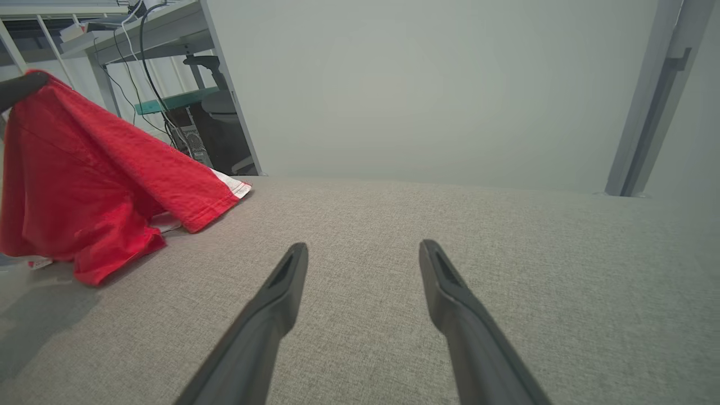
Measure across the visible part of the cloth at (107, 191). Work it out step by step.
Real span ≈ 17.3 cm
Edges: (69, 260), (141, 130)
Span in pixels = sqrt((141 - 69)^2 + (260 - 130)^2) = 149 px
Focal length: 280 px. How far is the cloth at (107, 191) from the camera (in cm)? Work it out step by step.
Distance = focal length * real span / span in pixels = 280 * 17.3 / 149 = 32.5 cm
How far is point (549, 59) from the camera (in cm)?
50.0
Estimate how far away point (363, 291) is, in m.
0.224
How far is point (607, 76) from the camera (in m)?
0.476
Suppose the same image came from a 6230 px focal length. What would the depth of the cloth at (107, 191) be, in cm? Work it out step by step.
Distance = focal length * real span / span in pixels = 6230 * 17.3 / 149 = 723.3 cm
